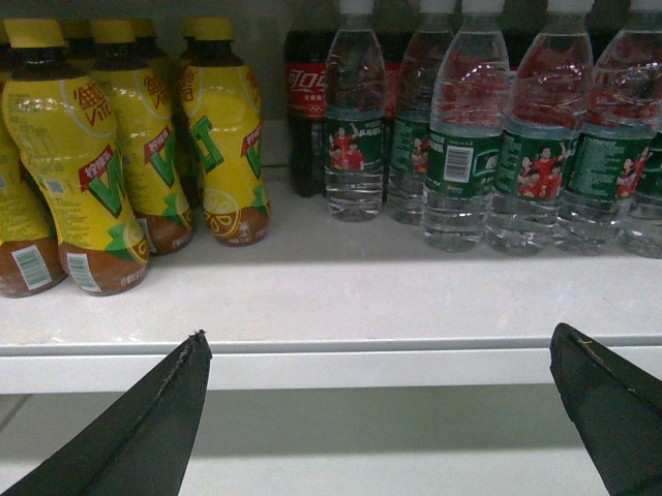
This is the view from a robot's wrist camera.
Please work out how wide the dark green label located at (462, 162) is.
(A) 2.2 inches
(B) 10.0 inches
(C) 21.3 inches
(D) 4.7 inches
A
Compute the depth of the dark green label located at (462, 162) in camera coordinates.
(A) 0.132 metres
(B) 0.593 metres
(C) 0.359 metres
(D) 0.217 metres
C
